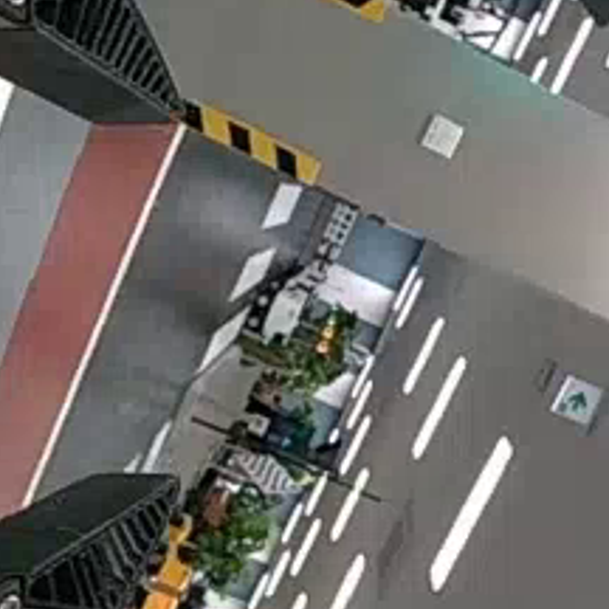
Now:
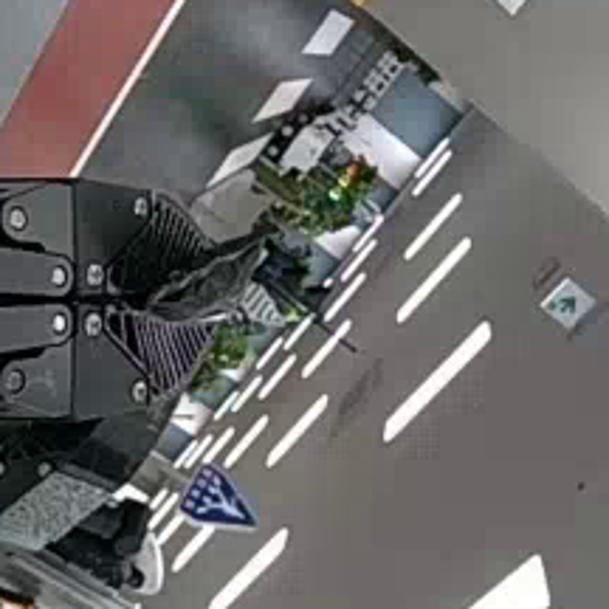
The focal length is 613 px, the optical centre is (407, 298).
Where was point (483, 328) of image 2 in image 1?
[502, 444]
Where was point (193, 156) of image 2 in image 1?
[179, 348]
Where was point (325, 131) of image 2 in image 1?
[298, 290]
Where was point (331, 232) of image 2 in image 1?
[326, 385]
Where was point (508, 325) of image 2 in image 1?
[527, 435]
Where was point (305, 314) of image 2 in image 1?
[319, 473]
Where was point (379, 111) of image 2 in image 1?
[344, 258]
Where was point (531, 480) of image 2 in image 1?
[598, 595]
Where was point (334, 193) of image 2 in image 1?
[321, 346]
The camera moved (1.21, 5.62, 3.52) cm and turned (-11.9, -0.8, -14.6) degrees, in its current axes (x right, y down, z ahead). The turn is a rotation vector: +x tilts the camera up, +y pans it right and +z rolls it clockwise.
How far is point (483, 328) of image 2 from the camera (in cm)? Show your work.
Match in image 1: (502, 444)
Lens distortion: small
With the camera's turn undone = (502, 444) rotated by (11.9, 0.8, 14.6) degrees = (485, 335)
Parallax in y = 335 - 328 = 7 px, too small to triangulate
Estimated depth: about 448.5 cm
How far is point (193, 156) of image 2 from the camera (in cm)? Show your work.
Match in image 1: (179, 348)
Lens distortion: small
With the camera's turn undone = (179, 348) rotated by (11.9, 0.8, 14.6) degrees = (196, 163)
Parallax in y = 163 - 156 = 7 px, too small to triangulate
Estimated depth: about 463.2 cm
